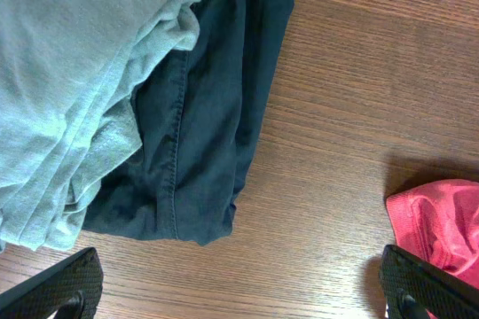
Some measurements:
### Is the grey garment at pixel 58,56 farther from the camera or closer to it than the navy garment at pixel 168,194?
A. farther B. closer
B

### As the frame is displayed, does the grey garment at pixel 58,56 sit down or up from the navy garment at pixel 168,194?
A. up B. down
A

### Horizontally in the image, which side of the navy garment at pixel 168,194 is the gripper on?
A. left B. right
B

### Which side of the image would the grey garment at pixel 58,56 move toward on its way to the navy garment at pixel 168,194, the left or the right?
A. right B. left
A

